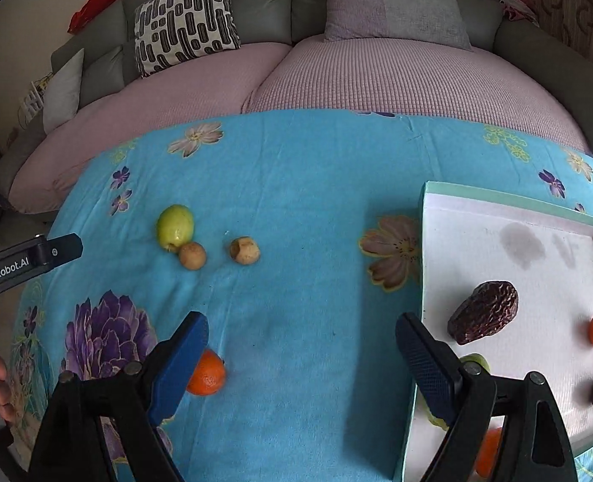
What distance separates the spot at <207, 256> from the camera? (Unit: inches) About 9.0 inches from the camera.
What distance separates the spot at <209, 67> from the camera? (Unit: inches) About 21.4 inches from the camera.
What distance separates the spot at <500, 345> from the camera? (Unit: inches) About 5.4 inches from the camera.
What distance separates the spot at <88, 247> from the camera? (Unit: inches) About 10.2 inches from the camera.
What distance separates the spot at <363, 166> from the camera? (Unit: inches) About 10.0 inches from the camera.
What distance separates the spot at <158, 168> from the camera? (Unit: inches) About 12.3 inches from the camera.
